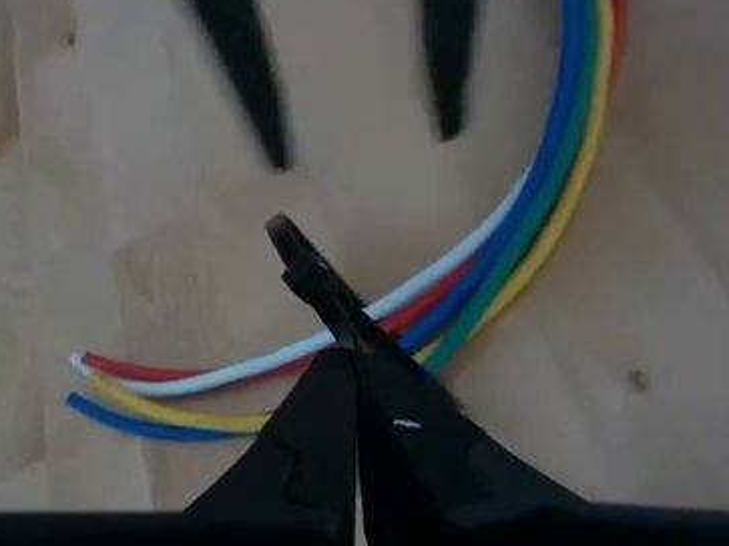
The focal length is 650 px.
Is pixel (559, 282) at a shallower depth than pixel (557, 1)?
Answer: yes
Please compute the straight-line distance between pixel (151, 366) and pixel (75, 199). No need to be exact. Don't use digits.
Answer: four inches
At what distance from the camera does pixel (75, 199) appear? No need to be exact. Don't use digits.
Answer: ten inches
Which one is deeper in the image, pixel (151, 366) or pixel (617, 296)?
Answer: pixel (151, 366)
